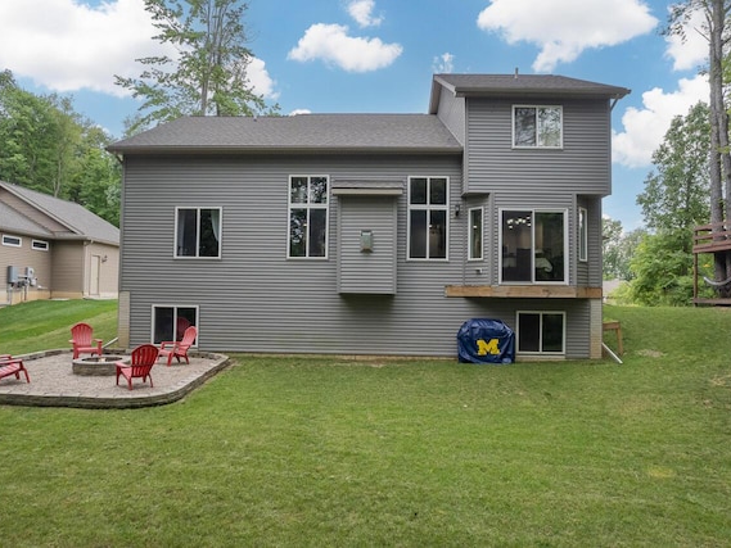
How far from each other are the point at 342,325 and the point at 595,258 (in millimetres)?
6711

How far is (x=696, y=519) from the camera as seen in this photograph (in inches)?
140

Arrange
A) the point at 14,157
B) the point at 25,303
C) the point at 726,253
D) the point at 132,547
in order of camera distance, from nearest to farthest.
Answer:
the point at 132,547
the point at 726,253
the point at 25,303
the point at 14,157

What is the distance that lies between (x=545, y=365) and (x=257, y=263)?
757 cm

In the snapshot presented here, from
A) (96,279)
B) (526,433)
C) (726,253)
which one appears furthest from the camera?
(96,279)

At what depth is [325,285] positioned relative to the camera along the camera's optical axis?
10.6 meters

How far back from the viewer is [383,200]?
33.3ft

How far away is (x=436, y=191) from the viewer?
1061 centimetres

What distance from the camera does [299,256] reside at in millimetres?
10626

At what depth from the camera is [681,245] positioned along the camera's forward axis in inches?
985

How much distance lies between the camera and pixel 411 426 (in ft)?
18.6

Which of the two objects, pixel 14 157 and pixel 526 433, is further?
pixel 14 157

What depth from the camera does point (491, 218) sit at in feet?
32.7

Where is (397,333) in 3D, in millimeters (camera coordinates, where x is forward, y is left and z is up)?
(10500, -823, -1522)

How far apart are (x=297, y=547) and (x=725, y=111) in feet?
67.8

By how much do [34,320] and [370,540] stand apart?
17371 mm

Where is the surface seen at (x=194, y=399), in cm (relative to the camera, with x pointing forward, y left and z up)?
(669, 284, -209)

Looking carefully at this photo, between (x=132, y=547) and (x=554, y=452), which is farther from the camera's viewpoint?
(x=554, y=452)

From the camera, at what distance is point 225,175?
35.3 ft

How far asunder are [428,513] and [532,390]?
16.6ft

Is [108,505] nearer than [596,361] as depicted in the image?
Yes

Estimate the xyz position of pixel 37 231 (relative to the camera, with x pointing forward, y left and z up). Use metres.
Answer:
(19.13, 15.72, 2.04)

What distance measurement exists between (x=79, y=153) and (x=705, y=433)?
1860 inches
